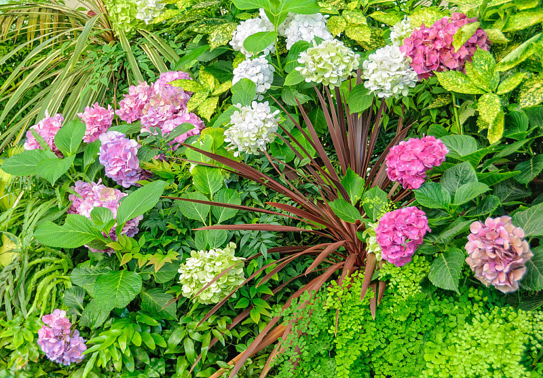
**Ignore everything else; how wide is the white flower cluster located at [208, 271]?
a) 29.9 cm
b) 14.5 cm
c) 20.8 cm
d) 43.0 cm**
b

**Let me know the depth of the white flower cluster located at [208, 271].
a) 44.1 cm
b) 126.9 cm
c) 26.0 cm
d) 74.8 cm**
b

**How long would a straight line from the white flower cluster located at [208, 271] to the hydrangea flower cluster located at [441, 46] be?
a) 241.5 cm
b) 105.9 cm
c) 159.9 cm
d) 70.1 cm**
d

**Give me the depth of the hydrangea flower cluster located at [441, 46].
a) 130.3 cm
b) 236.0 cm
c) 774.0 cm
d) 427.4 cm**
a

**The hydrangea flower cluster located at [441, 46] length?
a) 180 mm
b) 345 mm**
a

